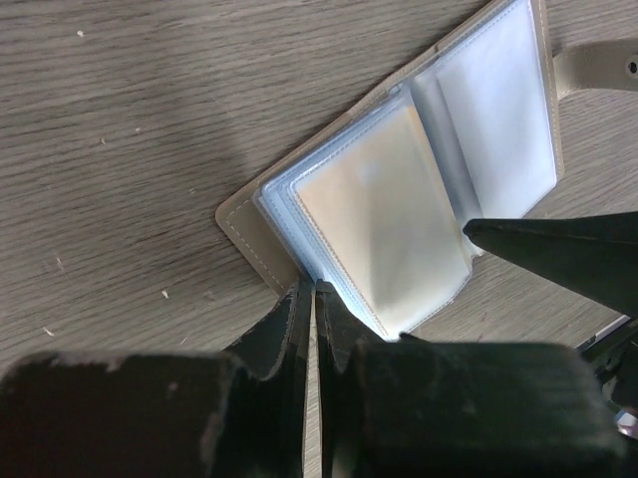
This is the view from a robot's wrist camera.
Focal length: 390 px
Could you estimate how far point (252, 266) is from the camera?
That's 14.2cm.
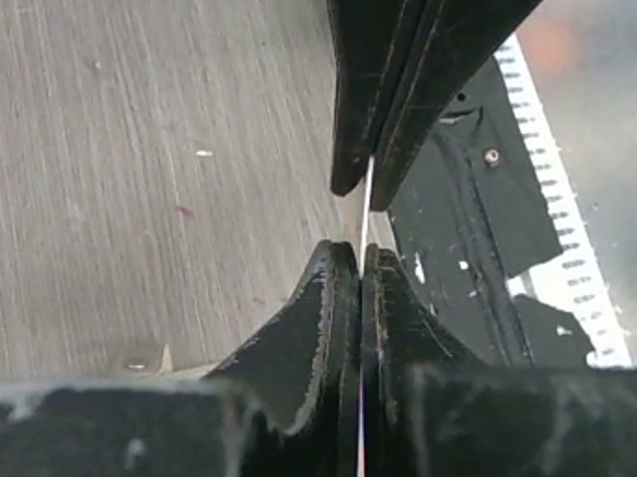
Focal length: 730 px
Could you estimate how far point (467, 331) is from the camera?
That's 41.3cm.
